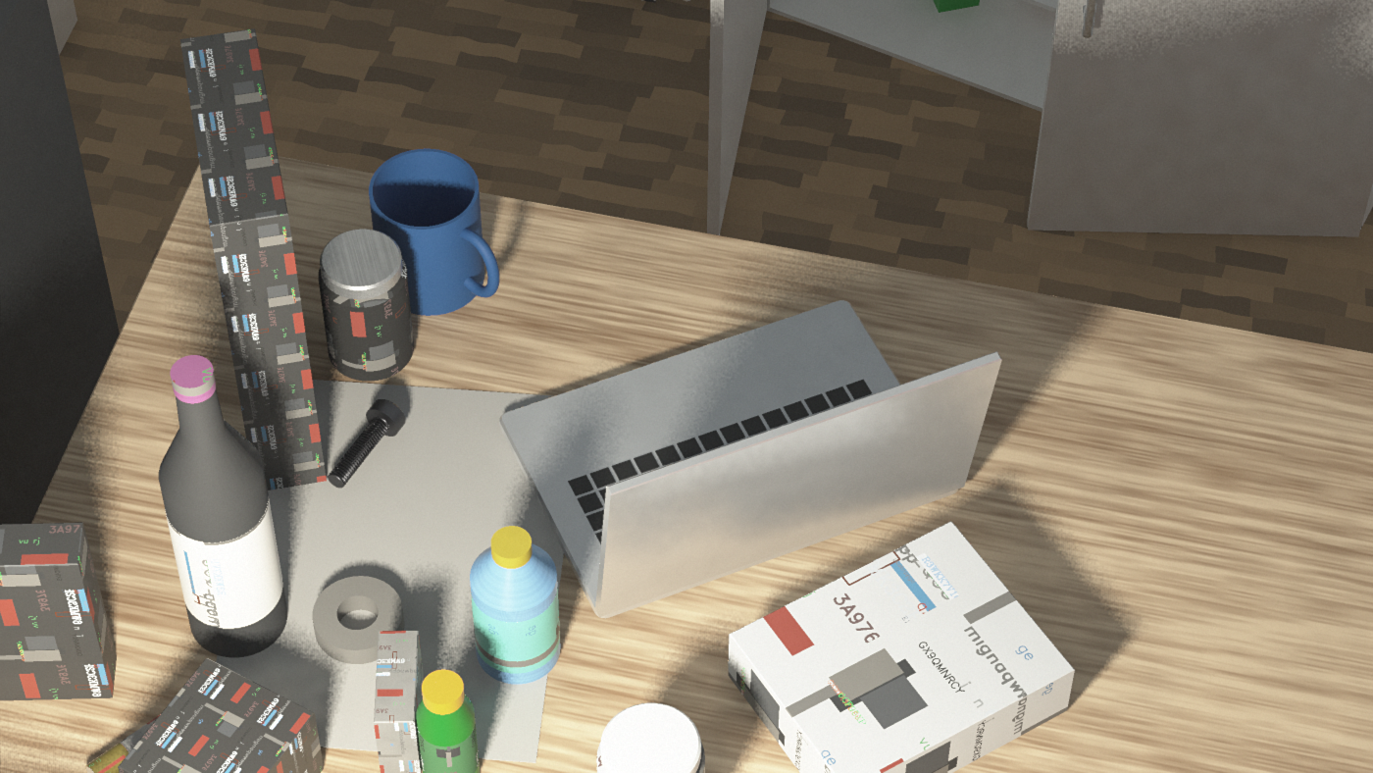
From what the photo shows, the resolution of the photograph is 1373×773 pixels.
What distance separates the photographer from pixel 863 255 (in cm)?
343.5

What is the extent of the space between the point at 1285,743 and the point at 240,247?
86.4 centimetres

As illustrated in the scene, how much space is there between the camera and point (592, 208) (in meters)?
3.478

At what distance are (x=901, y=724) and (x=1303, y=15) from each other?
4.123 ft

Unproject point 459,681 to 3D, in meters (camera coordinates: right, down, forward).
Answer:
(-0.163, 0.212, 2.175)

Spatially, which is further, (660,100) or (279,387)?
(660,100)

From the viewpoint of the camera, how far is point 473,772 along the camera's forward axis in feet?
7.350

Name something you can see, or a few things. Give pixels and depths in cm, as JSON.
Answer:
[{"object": "box", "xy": [901, 665], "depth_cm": 225.6}, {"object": "bottle", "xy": [515, 608], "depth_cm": 223.5}]

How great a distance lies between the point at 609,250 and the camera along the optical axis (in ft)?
8.501

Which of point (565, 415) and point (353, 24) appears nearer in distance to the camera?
point (565, 415)

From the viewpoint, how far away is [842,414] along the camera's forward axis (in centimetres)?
222.1

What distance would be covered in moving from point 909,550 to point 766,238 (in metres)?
1.169

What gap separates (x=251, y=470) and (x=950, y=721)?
544 mm

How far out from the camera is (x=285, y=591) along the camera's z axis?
2364 millimetres

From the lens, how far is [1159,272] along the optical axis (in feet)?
11.226

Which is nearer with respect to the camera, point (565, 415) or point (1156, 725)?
point (1156, 725)

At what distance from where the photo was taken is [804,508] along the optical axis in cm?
233.0

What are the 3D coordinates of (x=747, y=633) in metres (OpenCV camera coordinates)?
(0.046, 0.186, 2.273)
